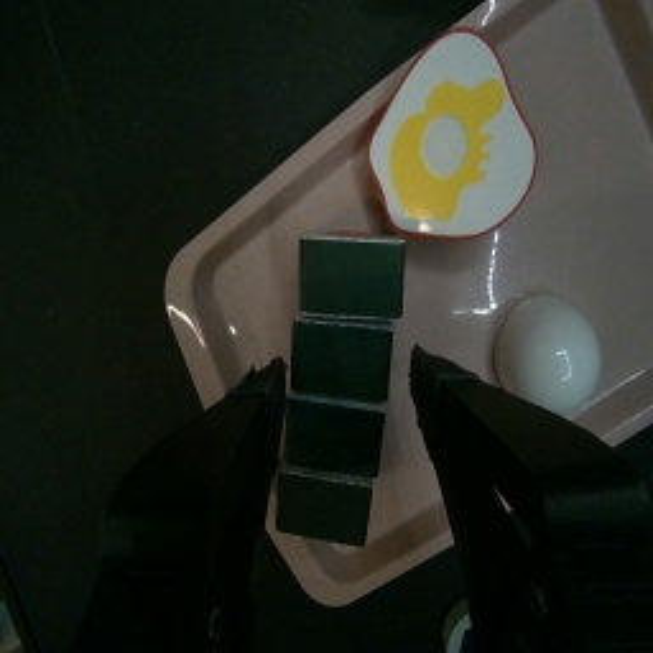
Locate a pink tray and estimate the distance from the camera (mm).

(256, 266), 183 millimetres

